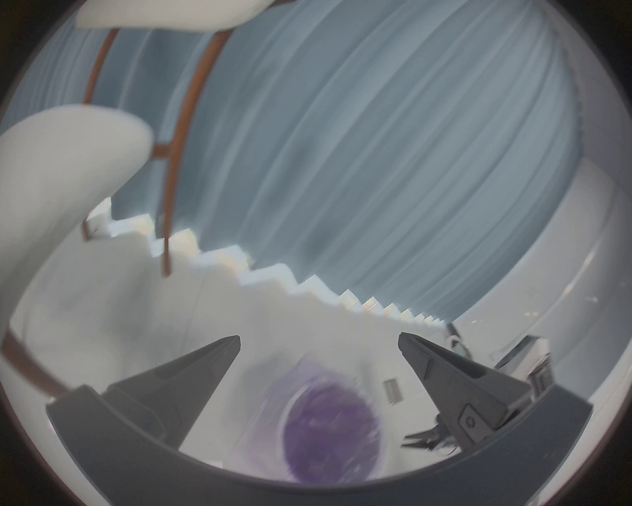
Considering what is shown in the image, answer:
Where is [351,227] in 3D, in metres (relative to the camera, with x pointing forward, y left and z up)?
(0.606, -0.130, 0.095)

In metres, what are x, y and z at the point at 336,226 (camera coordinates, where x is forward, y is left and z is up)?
(0.568, -0.070, 0.091)

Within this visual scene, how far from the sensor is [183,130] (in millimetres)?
193

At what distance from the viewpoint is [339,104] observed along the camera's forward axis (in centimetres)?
34.3

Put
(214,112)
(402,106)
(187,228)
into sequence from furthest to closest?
(187,228) → (402,106) → (214,112)

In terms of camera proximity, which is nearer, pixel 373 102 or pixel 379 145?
pixel 373 102

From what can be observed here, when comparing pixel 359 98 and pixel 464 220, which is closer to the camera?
pixel 359 98

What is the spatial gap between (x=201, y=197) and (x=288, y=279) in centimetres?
44.4

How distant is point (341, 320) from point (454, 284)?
814 mm

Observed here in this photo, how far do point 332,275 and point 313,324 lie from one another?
0.231m

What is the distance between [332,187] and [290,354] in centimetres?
57.4

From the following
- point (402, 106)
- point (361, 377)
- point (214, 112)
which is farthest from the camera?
point (361, 377)

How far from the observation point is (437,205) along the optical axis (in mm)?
578

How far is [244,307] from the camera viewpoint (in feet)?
1.830

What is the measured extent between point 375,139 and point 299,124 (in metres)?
0.224

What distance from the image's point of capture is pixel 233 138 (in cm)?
34.1

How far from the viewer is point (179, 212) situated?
460mm

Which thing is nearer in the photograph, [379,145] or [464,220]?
[379,145]

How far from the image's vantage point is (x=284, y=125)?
396 mm

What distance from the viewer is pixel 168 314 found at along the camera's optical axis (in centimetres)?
37.2

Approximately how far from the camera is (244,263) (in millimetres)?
634

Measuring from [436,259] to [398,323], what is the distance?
550 mm

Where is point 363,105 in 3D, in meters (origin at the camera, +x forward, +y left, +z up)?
(0.337, -0.121, 0.372)
